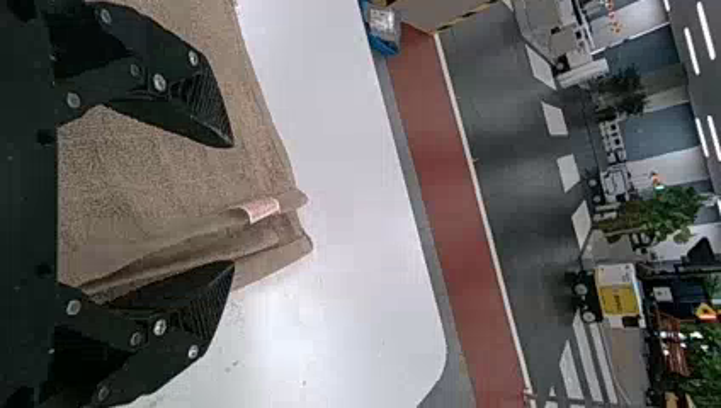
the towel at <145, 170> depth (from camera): 0.22 m
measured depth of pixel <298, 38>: 0.36 m
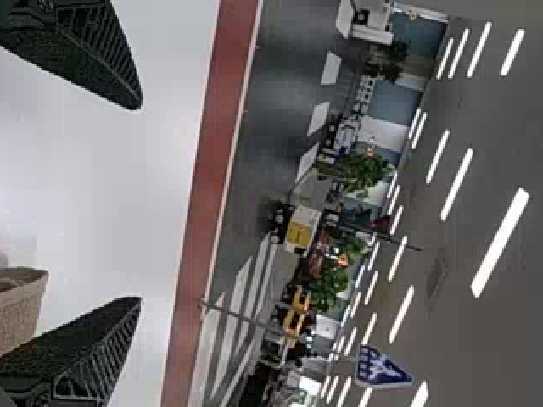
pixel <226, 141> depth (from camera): 3.09 m
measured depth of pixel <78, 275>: 0.38 m
